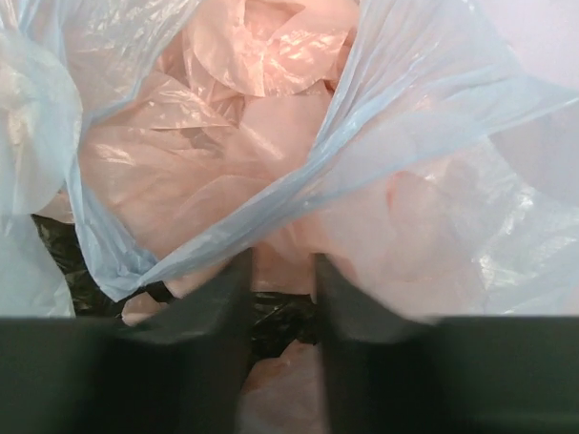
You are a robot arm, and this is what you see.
Between point <556, 266> and point <166, 6>, the object deeper in the scene is point <556, 266>.
The distance between the lens and point <421, 14> is 5 in.
The straight-line distance between point <570, 96> and point <556, 266> is 3 in.
Depth-wise, of point <570, 96> and point <284, 288>, the nearer is point <284, 288>.
The camera sees point <357, 97> at a depth of 5 in.
The direct distance between point <421, 14> and point <548, 182> works out to 4 in.
distance from point <166, 6> to point <284, 288> is roughly 5 in
